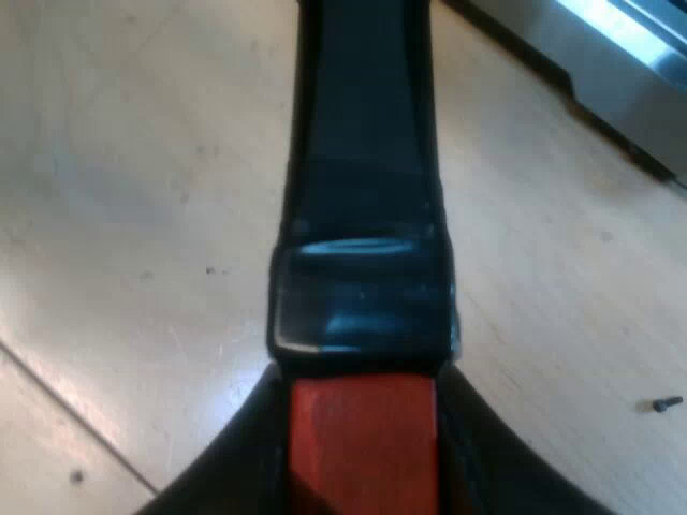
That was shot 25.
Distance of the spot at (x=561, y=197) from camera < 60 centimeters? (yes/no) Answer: yes
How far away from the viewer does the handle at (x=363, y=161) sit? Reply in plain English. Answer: Its depth is about 10 centimeters.
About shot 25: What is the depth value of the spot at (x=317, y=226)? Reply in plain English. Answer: 10 centimeters from the camera.
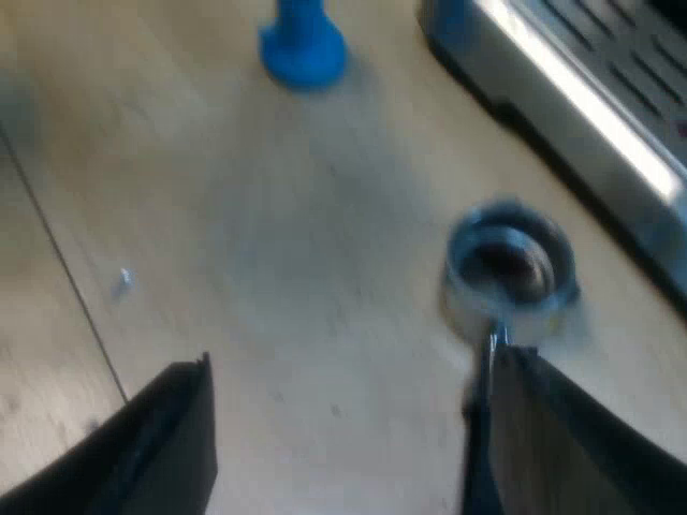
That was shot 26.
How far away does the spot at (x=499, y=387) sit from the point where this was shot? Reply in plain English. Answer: Looks like 12 centimeters.
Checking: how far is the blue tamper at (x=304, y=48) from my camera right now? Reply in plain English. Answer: Looks like 37 centimeters.
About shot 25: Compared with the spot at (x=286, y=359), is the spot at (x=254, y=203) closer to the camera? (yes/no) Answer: no
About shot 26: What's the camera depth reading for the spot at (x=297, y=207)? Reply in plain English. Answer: Estimated at 36 centimeters.
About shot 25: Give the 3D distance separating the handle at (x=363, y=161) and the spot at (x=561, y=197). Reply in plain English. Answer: approx 23 centimeters
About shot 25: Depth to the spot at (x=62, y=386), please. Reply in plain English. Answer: Close to 28 centimeters.
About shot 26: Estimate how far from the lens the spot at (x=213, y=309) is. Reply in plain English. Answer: Roughly 33 centimeters.
